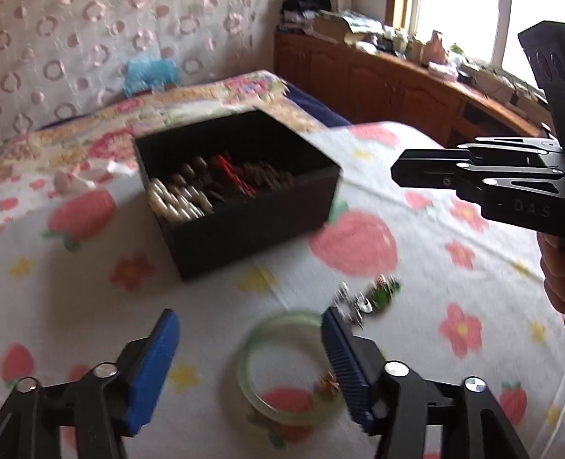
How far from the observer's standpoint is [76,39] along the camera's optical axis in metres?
1.136

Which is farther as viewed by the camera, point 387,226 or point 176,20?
point 176,20

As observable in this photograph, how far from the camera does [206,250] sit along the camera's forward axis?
17.5 centimetres

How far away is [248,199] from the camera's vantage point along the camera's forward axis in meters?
0.167

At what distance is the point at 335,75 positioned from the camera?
1595mm

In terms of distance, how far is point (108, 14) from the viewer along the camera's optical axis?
1.163 meters

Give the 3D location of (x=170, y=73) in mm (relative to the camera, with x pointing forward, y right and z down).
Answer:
(1602, -712, -1053)

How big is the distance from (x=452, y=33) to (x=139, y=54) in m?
2.045

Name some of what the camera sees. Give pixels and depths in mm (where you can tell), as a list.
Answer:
- white sheet [415, 278]: 207 mm
- black box [237, 190]
- pale green bangle [289, 372]

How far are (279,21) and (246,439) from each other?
242.2 cm

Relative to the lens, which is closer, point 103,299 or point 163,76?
point 103,299

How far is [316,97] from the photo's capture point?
1.819m

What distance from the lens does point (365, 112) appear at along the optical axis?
1522 mm

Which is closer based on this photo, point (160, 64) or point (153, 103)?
point (153, 103)

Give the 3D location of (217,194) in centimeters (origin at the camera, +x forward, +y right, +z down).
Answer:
(22.6, -5.2, -2.8)

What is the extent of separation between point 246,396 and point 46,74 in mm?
2058

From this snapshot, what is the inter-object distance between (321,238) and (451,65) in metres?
1.548

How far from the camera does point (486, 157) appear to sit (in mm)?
153
